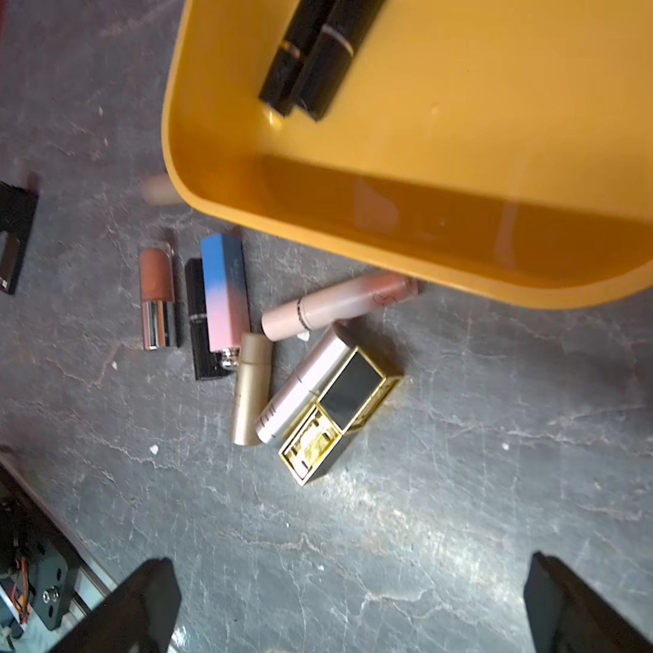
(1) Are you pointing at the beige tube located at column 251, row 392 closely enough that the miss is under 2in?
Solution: No
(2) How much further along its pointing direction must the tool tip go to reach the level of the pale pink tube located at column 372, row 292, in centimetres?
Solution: 13.7cm
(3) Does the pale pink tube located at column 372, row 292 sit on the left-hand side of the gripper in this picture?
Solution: No
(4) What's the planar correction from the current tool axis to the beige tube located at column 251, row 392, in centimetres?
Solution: 5.9cm left / 4.2cm down
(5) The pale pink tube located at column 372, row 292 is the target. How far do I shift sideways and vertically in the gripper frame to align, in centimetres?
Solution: 1.2cm right / 2.1cm up
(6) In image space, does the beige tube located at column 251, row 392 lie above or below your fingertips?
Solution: Above
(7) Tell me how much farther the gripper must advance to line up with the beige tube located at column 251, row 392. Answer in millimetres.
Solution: 147mm
